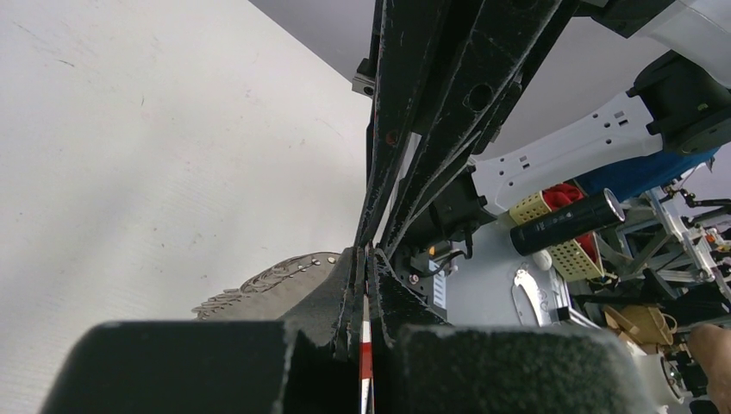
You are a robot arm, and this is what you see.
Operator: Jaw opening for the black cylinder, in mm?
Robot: 63 mm
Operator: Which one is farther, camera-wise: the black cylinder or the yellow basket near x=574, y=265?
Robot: The yellow basket
